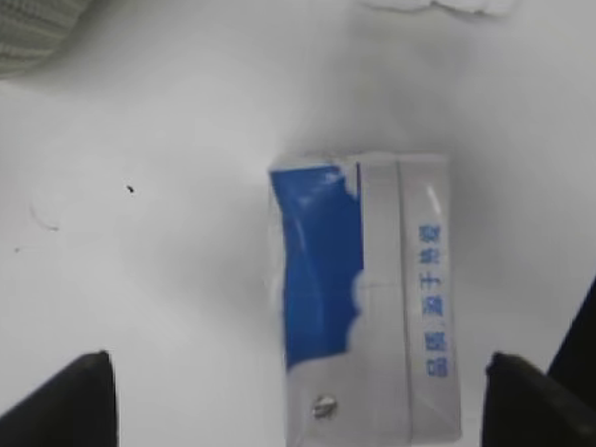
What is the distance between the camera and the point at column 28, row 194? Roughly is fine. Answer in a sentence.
Measured from the camera, the point at column 28, row 194 is 9in away.
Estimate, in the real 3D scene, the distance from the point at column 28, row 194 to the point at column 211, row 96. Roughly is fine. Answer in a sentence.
Measured point to point, the point at column 28, row 194 and the point at column 211, row 96 are 3in apart.
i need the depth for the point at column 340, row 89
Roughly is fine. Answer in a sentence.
The estimated depth of the point at column 340, row 89 from the camera is 10in.
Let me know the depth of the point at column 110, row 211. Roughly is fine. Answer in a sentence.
Along the camera's viewing axis, the point at column 110, row 211 is 9in out.
